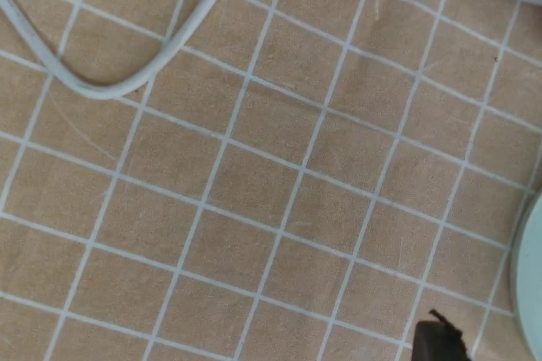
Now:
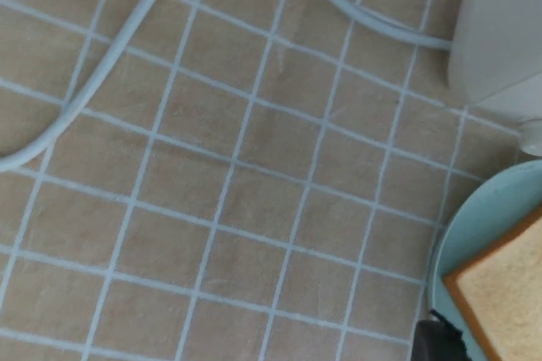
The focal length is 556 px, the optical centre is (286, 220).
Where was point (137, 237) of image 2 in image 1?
[228, 173]
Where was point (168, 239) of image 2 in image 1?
[256, 178]
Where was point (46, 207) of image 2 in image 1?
[146, 137]
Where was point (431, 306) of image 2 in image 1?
[514, 270]
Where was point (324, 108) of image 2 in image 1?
[419, 60]
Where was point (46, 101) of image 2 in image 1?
[148, 36]
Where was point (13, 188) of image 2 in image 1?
[116, 116]
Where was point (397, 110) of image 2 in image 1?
[494, 67]
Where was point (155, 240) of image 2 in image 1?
[244, 178]
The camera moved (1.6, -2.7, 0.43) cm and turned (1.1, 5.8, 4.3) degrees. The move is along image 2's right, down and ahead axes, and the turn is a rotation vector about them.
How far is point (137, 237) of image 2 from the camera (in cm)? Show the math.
In image 1: (228, 173)
Lens distortion: small
Without the rotation = (228, 173) rotated by (-1.1, -5.8, -4.3) degrees = (167, 190)
Shift in y = 190 − 237 = -47 px
Pixels from centre = 190 − 220 = -30 px
Depth = (focal length × move down − pixels from centre × move ahead) / shift = (556 × (-2.7) − (-30) × 0.43) / (-47) = (-1501.2 − (-12.9)) / (-47) = -1488.3 / (-47) = 31.7 cm
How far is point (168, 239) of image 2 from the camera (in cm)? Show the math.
In image 1: (256, 178)
Lens distortion: small
Without the rotation = (256, 178) rotated by (-1.1, -5.8, -4.3) degrees = (196, 193)
Shift in y = 193 − 239 = -46 px
Pixels from centre = 193 − 220 = -27 px
Depth = (focal length × move down − pixels from centre × move ahead) / shift = (556 × (-2.7) − (-27) × 0.43) / (-46) = (-1501.2 − (-11.61)) / (-46) = -1489.59 / (-46) = 32.4 cm
